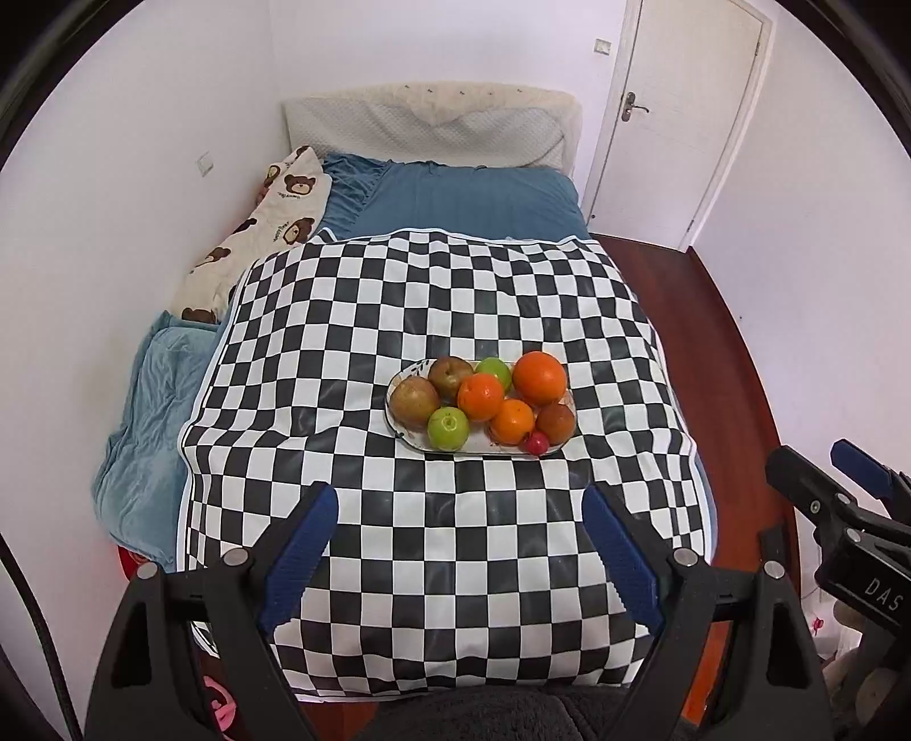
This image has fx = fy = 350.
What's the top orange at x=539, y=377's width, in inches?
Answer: 3.2 in
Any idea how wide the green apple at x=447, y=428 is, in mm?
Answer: 49 mm
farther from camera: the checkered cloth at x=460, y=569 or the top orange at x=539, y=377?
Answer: the top orange
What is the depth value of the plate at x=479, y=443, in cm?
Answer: 46.6 cm
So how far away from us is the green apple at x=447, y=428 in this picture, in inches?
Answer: 16.1 in
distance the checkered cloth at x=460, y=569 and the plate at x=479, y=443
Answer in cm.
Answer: 16.9 cm
